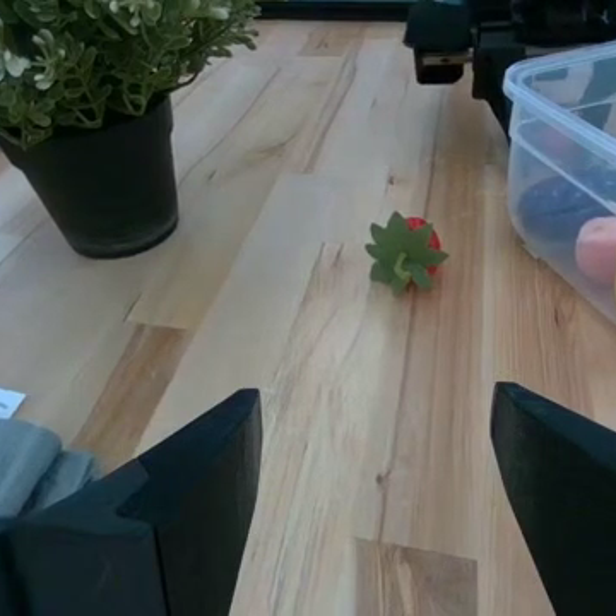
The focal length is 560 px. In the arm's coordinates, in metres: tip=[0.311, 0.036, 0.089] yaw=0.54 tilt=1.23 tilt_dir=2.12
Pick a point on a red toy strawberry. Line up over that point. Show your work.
Red toy strawberry: pixel (406, 248)
Going straight down, the gripper lands at: (362, 613)
Gap right in the picture: about 0.028 m
Gap up in the picture: about 0.150 m
Picture right, in the arm's axes = (cos(yaw), sin(yaw)) = (cos(0.54), sin(0.54)) = (0.858, 0.514)
Picture up, in the arm's axes = (-sin(yaw), cos(yaw)) = (-0.514, 0.858)
Move = gap right * picture right + gap up * picture up = 0.028 * (0.858, 0.514) + 0.150 * (-0.514, 0.858) = (-0.053, 0.143) m
New position = tip + move = (0.311, 0.036) + (-0.053, 0.143) = (0.258, 0.179) m
Distance to move = sqrt((-0.053)^2 + 0.143^2) = 0.153 m
Lined up before moving (within 0.02 m)? 0.153 >= 0.02, so no
